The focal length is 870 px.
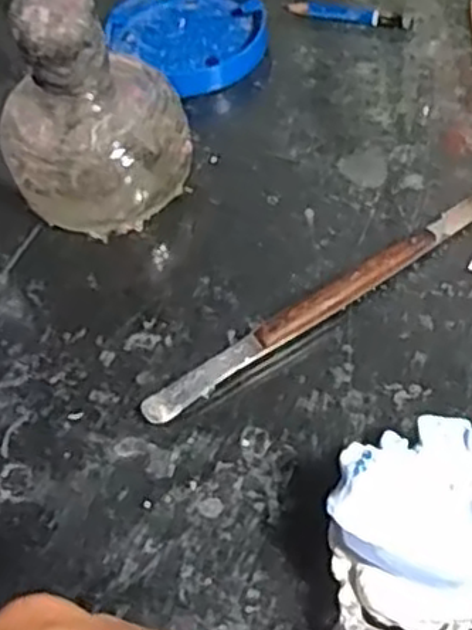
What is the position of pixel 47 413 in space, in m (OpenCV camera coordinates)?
(-0.069, 0.036, 0.332)

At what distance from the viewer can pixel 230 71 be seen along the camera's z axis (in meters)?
0.430

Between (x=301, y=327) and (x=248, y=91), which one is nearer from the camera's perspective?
(x=301, y=327)

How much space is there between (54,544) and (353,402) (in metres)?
0.113

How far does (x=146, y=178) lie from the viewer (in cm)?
37.2

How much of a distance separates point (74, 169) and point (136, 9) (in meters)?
0.153

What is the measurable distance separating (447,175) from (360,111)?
5.9cm

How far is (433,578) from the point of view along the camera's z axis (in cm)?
24.2

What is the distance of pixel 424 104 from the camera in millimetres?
400

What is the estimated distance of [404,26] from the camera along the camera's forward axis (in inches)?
16.92

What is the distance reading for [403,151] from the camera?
0.386 metres

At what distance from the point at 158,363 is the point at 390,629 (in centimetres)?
13.5

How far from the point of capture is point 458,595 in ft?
0.791

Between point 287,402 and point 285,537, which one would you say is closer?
point 285,537

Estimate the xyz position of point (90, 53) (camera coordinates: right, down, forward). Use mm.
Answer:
(-54, -97, 329)

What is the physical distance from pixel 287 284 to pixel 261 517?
0.325 ft

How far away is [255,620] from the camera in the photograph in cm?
27.5

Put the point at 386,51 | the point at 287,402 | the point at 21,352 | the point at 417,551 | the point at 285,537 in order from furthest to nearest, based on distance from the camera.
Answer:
the point at 386,51
the point at 21,352
the point at 287,402
the point at 285,537
the point at 417,551

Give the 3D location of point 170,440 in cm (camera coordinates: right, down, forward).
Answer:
(-2.3, 4.5, 31.7)

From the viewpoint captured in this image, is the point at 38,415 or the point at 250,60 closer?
the point at 38,415

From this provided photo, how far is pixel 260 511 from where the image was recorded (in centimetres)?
29.5

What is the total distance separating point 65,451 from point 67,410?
1.7cm

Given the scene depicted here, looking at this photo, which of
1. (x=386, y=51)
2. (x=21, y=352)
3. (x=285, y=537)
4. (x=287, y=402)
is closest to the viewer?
(x=285, y=537)
